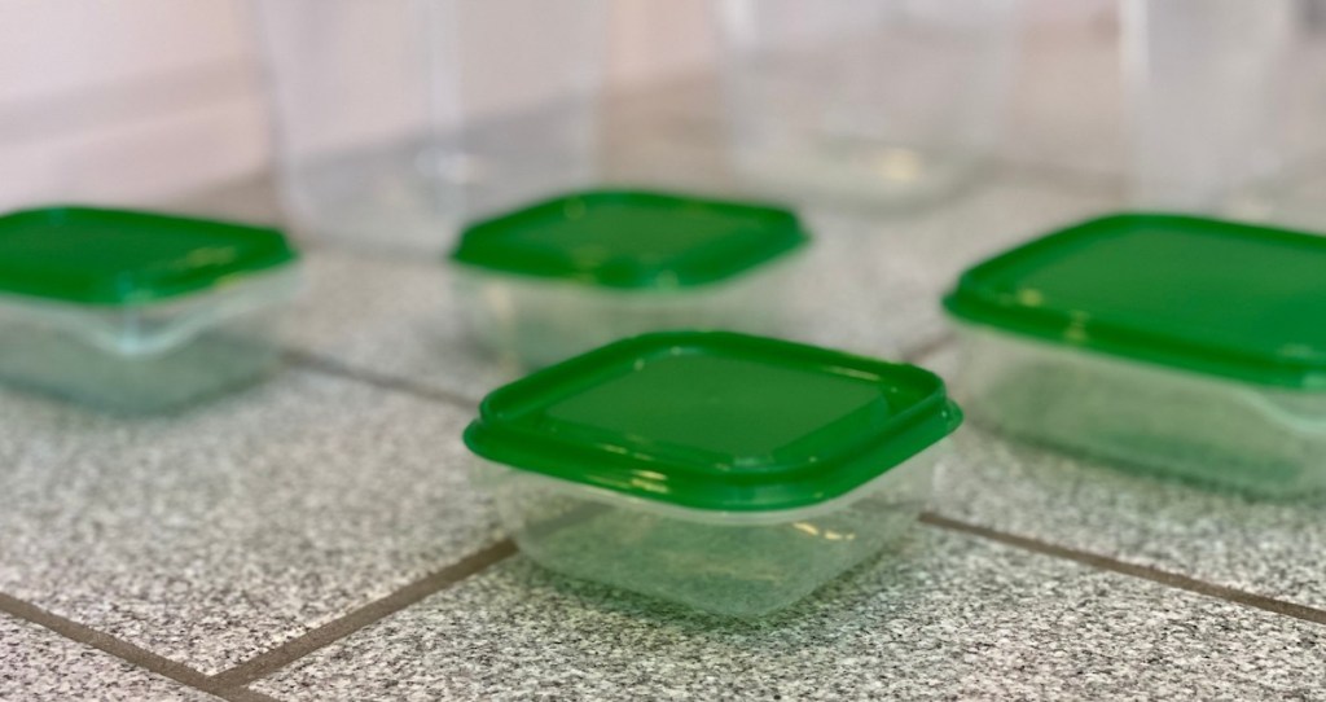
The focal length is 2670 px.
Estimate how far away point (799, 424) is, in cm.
72.2
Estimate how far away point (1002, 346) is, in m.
0.835
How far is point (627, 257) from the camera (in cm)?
89.2
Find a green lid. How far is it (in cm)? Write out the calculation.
Pixel: (716, 420)
Edge pixels: (465, 431), (958, 420)
Span in pixels = √((958 − 465)² + (431 − 420)²) = 493 px
Physical span ≈ 13.5 cm
Depth = focal length × physical span ÷ span in pixels = 2670 × 13.5 ÷ 493 = 73.1 cm
